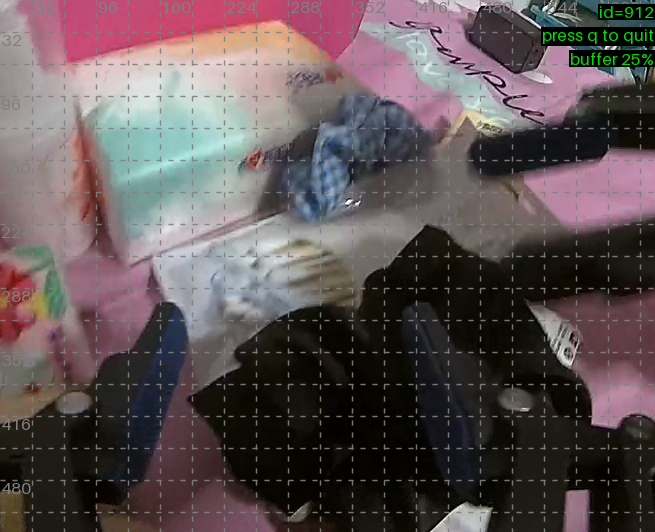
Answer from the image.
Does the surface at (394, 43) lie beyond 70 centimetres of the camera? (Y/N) N
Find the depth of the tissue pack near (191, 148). 14.0 centimetres
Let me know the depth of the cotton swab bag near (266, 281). 15.7 centimetres
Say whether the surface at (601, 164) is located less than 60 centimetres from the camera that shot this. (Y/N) Y
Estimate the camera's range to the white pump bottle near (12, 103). 10.2 centimetres
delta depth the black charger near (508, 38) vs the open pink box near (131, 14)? 18.7 centimetres
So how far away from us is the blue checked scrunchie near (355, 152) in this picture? 16.7 centimetres
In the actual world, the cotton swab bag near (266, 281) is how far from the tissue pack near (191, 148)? 5.2 centimetres
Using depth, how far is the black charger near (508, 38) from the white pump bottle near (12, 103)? 38.3 centimetres
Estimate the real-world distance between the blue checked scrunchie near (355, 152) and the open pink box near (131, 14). 11.2 centimetres
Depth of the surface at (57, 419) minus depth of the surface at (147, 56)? -9.5 centimetres
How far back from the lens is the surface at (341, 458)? 12.1 centimetres
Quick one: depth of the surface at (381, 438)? 11.8 centimetres
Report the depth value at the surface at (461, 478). 6.8 centimetres
